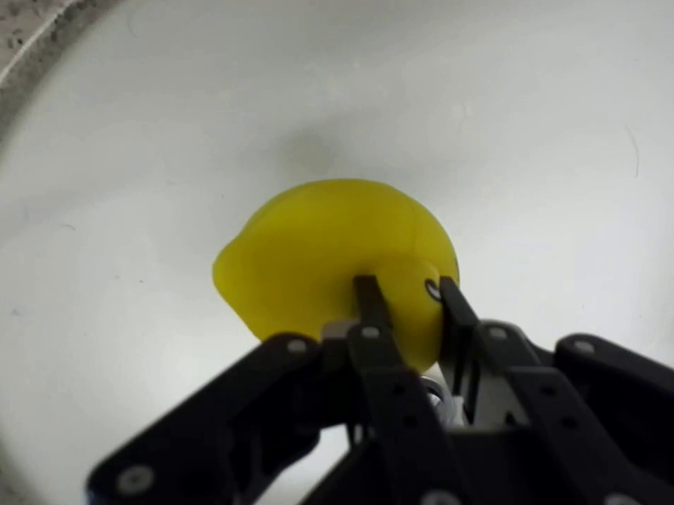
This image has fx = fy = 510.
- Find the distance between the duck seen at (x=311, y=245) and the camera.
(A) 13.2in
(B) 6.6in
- B
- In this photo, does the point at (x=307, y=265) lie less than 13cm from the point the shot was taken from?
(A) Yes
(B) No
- B
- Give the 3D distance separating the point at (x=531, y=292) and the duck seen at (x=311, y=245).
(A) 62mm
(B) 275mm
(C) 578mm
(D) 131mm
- D
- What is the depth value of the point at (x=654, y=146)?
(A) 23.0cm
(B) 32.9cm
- A
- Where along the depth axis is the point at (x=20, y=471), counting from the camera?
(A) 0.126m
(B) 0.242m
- B
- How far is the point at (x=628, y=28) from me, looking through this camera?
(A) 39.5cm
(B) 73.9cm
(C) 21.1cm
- C
